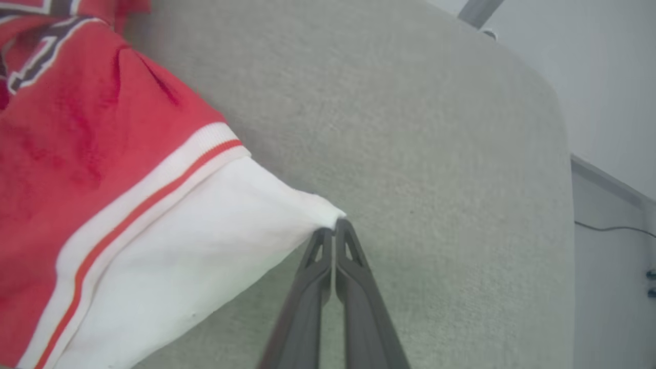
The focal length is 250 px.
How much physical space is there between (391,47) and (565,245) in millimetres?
243

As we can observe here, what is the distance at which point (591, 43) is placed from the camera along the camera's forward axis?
461 mm

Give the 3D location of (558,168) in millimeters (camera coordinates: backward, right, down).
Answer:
(-258, 244, -16)

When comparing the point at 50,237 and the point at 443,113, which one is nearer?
the point at 50,237

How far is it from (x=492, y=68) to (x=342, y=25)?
0.594 ft

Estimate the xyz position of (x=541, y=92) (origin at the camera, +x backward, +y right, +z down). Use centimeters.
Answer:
(-29.9, 26.2, -11.3)

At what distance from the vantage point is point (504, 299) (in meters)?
0.184

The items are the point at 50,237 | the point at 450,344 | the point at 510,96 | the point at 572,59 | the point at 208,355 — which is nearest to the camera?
the point at 50,237

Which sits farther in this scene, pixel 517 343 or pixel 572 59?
pixel 572 59

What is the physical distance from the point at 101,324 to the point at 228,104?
0.450ft

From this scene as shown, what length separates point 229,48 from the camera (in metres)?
0.183

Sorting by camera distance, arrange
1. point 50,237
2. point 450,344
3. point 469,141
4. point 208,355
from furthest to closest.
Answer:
point 469,141 → point 450,344 → point 208,355 → point 50,237

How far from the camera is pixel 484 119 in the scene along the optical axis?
0.787ft

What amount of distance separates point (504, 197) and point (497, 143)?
0.055 m

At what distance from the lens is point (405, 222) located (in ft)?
0.586

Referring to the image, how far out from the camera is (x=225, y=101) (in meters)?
0.169

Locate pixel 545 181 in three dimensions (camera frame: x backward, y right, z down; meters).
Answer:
(-0.243, 0.215, -0.003)

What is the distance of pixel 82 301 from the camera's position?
0.110 metres

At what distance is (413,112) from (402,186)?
0.070m

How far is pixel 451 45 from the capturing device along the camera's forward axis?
270 millimetres

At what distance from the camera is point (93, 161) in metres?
0.117

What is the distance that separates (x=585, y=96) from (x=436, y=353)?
74.4 centimetres

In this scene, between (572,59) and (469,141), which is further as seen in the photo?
(572,59)
